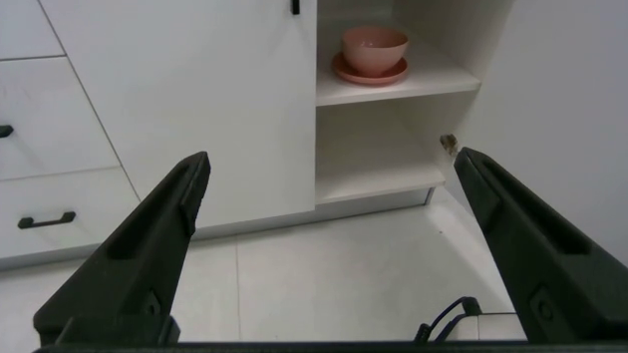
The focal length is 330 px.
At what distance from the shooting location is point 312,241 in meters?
0.855

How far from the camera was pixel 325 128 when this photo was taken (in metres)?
1.006

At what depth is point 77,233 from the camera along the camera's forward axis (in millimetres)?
712

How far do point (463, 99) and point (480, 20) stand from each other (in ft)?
0.544

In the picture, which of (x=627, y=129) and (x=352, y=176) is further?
(x=352, y=176)

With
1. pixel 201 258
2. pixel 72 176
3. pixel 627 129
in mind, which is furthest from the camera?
pixel 201 258

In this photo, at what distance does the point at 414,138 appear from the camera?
97.7 cm

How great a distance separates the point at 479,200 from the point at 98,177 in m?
0.708

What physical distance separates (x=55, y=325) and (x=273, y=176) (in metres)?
0.648

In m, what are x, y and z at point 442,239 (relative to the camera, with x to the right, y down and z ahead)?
(0.339, 0.169, 0.867)

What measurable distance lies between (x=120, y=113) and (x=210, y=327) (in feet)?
1.537

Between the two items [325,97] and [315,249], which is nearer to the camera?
[325,97]

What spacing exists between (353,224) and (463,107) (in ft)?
1.313

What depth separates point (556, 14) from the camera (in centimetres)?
53.3

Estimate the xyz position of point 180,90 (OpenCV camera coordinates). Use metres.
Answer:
(-0.227, -0.147, 0.556)

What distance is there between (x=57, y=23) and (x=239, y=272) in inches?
23.08

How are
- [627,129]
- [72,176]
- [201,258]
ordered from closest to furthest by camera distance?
[627,129] → [72,176] → [201,258]

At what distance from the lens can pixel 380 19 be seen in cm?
101.9

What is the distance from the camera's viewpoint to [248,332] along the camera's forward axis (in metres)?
0.689

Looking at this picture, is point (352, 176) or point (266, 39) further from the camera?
point (352, 176)

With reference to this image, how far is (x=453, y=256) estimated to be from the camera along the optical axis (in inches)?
32.73

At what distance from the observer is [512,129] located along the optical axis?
0.650 metres

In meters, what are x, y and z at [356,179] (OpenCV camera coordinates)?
(0.111, 0.010, 0.873)
